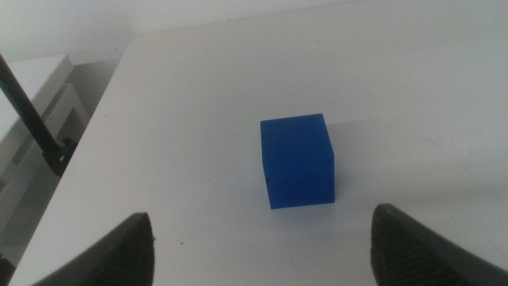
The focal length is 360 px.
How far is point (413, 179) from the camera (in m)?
0.27
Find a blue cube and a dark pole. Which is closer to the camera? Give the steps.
Blue cube: at (295, 161), depth ~ 23.2 cm
Dark pole: at (31, 119), depth ~ 42.3 cm
Depths: 23.2 < 42.3
Closer: blue cube
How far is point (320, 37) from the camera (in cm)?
48.4
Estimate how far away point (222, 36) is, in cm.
53.7
